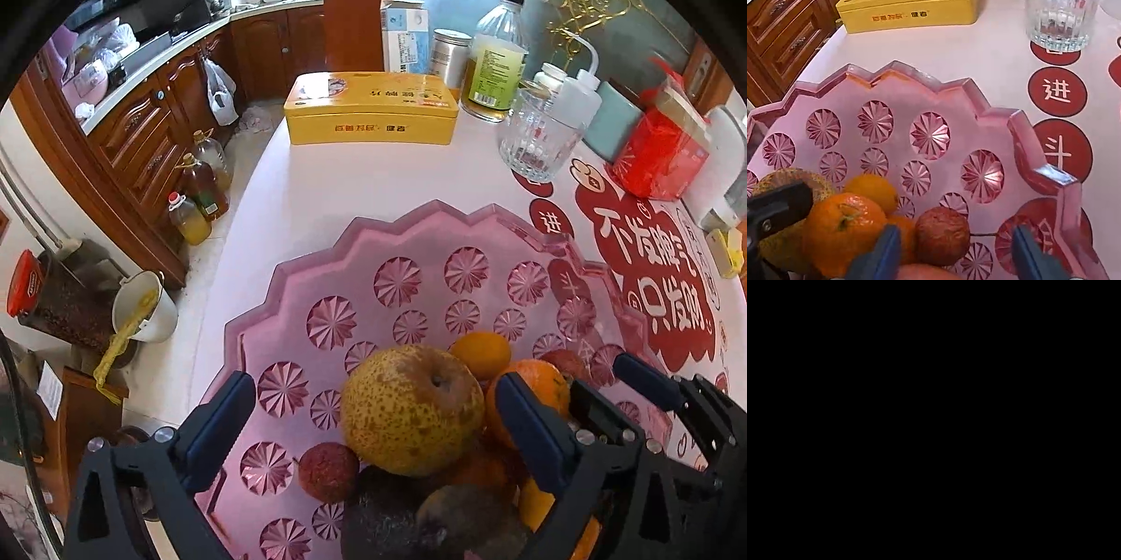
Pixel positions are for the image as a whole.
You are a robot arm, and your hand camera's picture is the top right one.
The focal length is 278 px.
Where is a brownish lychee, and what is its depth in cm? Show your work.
Pixel: (942, 235)
Opposite edges: (914, 236), (970, 236)
Apparent size = 970 - 914 = 56 px
Physical size ≈ 2.9 cm
Distance from the camera = focal length × physical size / apparent size = 278 × 2.9 / 56 = 14.4 cm
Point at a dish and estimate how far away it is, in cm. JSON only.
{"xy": [883, 74], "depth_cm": 17.1}
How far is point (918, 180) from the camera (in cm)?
17.8
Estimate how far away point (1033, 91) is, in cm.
23.7
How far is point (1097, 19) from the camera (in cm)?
29.3
